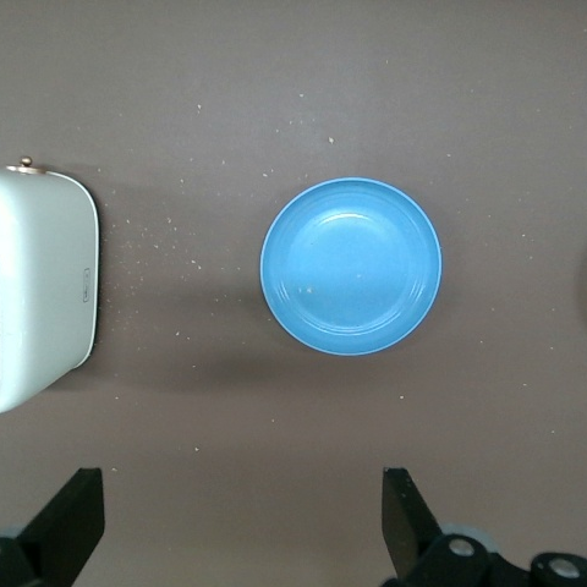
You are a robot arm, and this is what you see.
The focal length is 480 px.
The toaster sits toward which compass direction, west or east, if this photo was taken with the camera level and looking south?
east
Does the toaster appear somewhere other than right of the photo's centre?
yes
